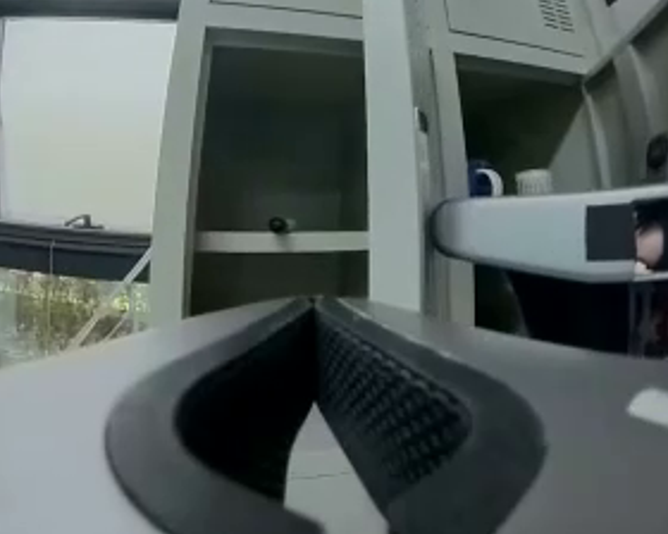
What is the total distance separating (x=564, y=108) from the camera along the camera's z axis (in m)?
0.48

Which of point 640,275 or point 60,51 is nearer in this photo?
point 640,275

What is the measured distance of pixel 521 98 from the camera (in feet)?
1.72

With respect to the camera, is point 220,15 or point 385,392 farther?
point 220,15

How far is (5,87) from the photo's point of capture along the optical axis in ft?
2.94

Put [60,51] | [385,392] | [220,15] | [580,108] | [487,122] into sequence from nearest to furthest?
[385,392]
[220,15]
[580,108]
[487,122]
[60,51]

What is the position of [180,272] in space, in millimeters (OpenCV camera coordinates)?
(-136, 11, 318)

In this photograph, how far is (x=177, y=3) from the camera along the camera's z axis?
0.93 meters

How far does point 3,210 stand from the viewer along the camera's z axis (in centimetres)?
100.1

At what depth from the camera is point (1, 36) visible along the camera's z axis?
820mm

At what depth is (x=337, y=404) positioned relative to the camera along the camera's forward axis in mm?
112

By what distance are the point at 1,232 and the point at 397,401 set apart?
1.06 meters

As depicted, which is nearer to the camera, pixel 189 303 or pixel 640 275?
pixel 640 275

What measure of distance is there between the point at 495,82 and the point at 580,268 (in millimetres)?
436

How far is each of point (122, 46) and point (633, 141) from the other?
1409 mm

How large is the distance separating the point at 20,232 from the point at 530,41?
3.740 feet

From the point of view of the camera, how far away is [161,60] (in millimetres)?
1011

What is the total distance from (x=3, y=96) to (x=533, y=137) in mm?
1611

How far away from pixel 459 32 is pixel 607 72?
0.22 metres

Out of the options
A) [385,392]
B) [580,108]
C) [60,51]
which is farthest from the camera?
[60,51]

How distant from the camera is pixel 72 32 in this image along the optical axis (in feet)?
2.99

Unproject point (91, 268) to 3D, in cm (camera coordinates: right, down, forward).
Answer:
(-58.0, 3.9, 80.6)

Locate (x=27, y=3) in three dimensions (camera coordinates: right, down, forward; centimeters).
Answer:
(-109.1, -80.0, 76.9)
